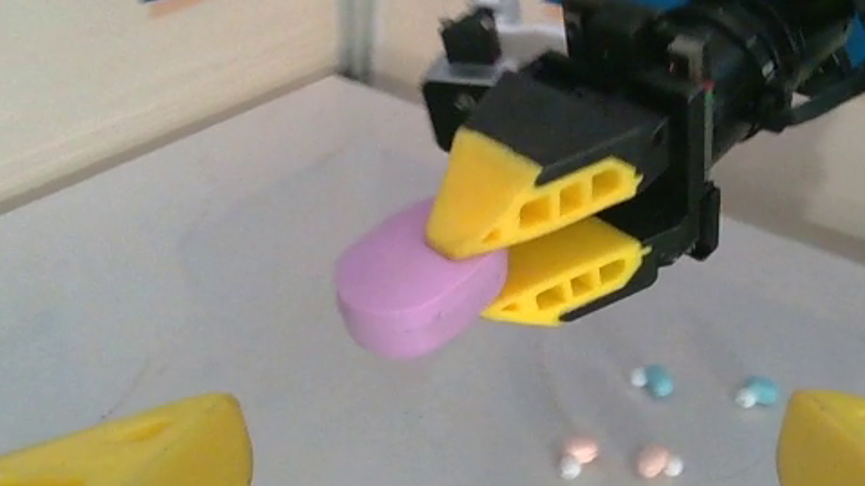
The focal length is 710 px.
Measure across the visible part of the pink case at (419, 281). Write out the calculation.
Physical size ≈ 4.1 cm
Edges: (381, 226), (456, 334)
Size in the image = sqrt((456 - 381)^2 + (334 - 226)^2) = 131 px
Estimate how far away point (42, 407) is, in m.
0.394
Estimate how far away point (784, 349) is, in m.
0.504
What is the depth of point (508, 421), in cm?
42.2
